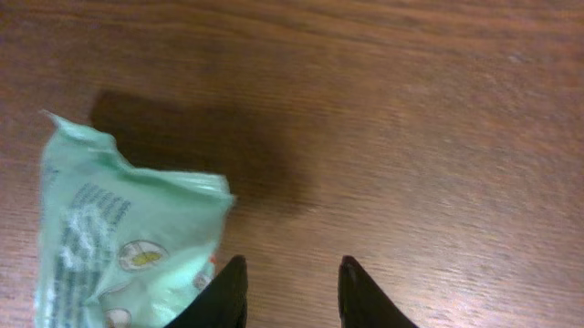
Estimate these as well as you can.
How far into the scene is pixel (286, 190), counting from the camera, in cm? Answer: 11.9 cm.
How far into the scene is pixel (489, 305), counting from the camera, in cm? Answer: 11.9 cm.
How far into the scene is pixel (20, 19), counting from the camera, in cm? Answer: 11.7 cm.
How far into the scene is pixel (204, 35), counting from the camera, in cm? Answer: 11.2 cm.
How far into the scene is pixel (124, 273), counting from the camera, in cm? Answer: 10.7 cm.
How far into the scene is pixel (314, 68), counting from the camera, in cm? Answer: 11.1 cm.
